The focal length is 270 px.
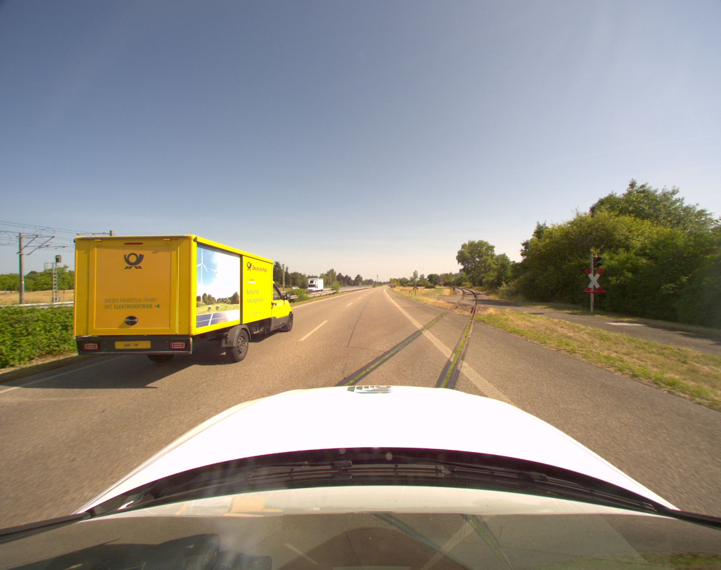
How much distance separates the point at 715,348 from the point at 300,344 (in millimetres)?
9604

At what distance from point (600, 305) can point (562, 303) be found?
1.83 m

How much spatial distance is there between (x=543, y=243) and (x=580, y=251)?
305 centimetres

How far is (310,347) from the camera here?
632cm

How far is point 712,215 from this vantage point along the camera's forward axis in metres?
24.6

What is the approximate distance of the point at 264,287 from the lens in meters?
7.29

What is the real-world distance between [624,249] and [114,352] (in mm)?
22349

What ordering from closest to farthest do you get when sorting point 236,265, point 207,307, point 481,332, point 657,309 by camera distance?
point 207,307 < point 236,265 < point 481,332 < point 657,309

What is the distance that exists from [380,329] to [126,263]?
21.5 ft

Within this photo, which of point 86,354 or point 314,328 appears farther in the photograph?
point 314,328

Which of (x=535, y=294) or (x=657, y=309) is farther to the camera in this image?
(x=535, y=294)

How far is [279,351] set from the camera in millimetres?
5958

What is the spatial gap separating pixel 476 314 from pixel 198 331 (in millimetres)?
10775

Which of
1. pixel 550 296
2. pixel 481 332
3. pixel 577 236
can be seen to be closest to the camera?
pixel 481 332

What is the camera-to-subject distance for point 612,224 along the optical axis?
16.9 m

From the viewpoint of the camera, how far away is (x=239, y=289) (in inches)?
213

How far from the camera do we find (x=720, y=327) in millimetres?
8348

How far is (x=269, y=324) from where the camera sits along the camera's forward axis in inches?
279

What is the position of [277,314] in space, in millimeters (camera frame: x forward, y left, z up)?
(7697, 2524, -883)

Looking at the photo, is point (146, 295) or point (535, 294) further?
point (535, 294)

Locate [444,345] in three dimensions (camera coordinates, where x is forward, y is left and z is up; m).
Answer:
(6.36, -1.86, -1.44)

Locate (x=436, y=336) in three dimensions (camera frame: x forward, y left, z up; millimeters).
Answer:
(7369, -1948, -1440)

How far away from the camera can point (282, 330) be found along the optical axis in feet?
26.8
